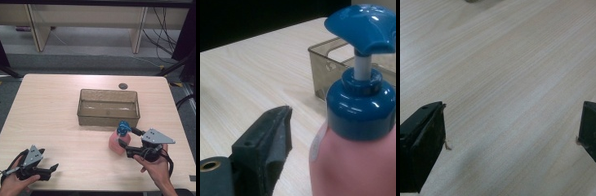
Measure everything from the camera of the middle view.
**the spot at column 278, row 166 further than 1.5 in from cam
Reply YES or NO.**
YES

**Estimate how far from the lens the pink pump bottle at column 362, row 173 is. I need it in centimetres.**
The depth is 10.2 cm.

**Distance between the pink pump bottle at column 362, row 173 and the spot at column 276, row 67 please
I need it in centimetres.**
approx 35.5 cm

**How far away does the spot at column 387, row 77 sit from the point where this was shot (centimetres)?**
Depth: 35.1 cm.

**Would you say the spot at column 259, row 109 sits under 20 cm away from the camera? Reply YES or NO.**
NO

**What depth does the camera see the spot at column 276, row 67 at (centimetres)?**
43.5 cm, roughly.

